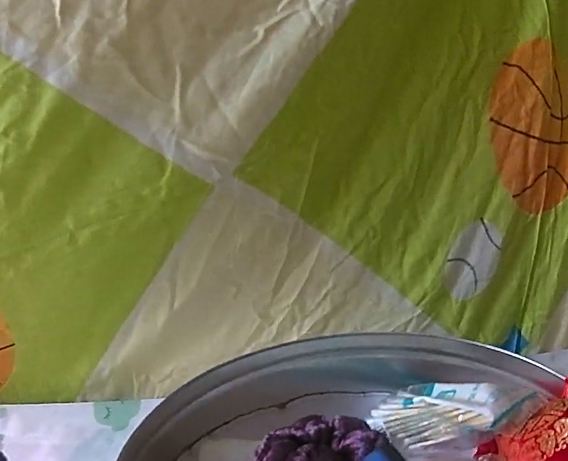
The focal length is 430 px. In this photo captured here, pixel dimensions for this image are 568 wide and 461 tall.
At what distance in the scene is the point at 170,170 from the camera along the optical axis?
11.06 inches

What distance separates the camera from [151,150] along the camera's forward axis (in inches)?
10.79

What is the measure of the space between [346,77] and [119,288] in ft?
0.76

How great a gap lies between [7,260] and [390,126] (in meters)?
0.31

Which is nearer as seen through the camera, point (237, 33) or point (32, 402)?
point (237, 33)

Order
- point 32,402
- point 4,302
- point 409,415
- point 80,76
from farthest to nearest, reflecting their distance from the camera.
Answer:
point 32,402
point 4,302
point 80,76
point 409,415

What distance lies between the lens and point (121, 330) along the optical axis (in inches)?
12.35

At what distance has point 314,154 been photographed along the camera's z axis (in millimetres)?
314

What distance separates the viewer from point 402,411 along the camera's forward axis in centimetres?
23.5

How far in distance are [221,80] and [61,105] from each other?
4.23 inches

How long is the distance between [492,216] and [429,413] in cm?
20.5

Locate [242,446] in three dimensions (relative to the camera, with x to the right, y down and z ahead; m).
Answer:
(-0.023, 0.134, 0.241)

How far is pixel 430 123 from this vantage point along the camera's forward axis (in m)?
0.33

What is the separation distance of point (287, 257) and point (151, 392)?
16.4 centimetres

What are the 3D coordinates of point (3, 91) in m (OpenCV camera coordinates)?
(-0.180, -0.107, 0.236)

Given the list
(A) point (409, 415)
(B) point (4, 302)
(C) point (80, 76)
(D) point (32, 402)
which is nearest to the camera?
(A) point (409, 415)

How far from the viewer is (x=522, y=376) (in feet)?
0.80

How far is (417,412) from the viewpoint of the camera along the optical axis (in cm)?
22.4

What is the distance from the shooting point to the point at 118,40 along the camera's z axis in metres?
0.25

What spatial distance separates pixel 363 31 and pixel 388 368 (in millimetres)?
247

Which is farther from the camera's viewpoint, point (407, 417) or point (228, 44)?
point (228, 44)

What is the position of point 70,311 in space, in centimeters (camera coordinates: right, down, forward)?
(-16.3, 5.8, 29.3)
